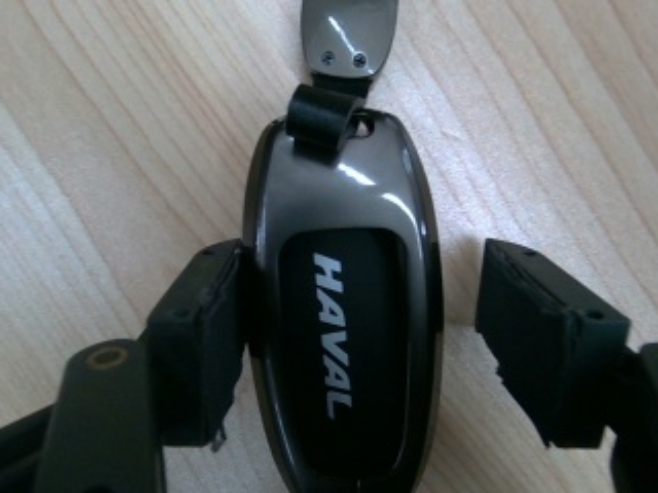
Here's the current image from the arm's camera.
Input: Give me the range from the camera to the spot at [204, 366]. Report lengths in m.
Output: 0.066
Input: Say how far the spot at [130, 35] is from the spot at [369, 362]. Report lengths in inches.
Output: 3.6
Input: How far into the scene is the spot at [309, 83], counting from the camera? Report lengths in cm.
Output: 10.5
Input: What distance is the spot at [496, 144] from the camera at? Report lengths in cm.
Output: 10.7
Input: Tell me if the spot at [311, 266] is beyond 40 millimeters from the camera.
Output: Yes
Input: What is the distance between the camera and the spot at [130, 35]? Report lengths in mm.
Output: 104
